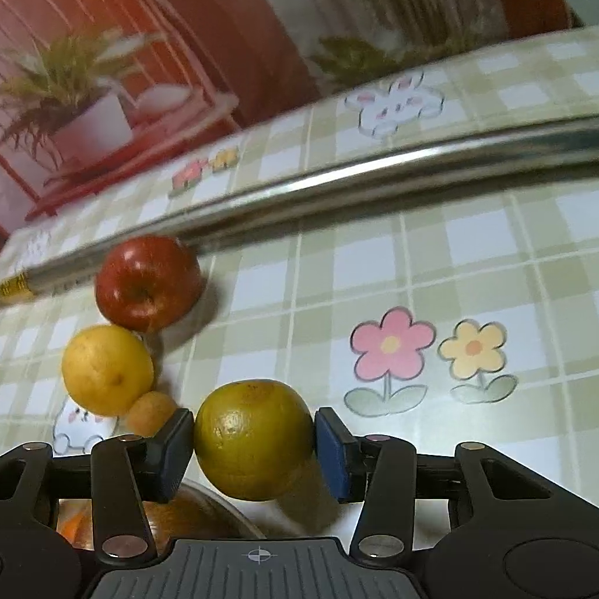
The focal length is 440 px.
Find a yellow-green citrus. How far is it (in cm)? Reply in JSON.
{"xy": [254, 438], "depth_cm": 11.9}
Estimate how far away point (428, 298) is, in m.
0.203
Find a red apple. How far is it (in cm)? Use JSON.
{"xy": [148, 283], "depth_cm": 25.7}
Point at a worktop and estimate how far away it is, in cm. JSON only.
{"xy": [566, 272], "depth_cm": 16.7}
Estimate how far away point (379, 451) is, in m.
0.090
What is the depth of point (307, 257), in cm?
26.1
